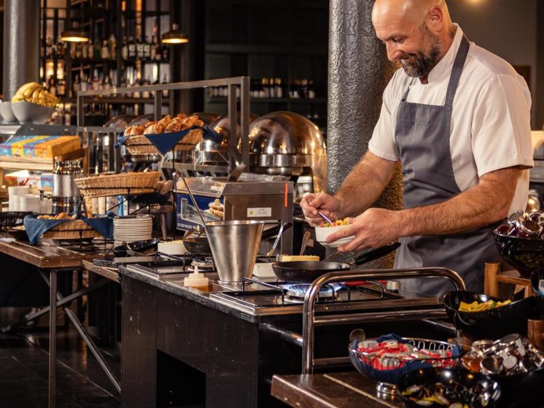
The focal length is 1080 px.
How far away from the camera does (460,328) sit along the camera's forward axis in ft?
7.45

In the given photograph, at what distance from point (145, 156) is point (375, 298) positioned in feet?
10.5

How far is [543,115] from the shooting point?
45.1ft

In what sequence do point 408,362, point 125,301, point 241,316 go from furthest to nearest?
point 125,301
point 241,316
point 408,362

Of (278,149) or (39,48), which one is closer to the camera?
(278,149)

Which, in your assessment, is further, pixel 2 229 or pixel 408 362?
pixel 2 229

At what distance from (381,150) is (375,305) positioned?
0.94 m

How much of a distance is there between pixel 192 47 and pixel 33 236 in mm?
9561

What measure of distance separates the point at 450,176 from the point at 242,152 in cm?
158

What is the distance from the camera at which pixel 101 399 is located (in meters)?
5.12

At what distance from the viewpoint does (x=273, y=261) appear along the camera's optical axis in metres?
3.25

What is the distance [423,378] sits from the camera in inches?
79.3

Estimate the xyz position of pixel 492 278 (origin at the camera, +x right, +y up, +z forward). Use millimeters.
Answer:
(489, -165, 2393)

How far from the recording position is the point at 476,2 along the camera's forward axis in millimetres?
13894

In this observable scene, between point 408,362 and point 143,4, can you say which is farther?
point 143,4

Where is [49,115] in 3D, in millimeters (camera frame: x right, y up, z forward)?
(-1455, 578, 7048)

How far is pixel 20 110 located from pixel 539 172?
3.51 meters

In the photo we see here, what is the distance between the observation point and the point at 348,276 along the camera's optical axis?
2413 millimetres

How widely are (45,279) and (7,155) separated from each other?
2.41 feet

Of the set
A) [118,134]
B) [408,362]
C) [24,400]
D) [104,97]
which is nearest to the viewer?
[408,362]

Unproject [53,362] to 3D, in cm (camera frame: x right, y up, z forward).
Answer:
(-90, -65, 450)

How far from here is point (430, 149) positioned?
3.18 meters

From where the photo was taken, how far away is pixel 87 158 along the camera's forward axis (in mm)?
6039
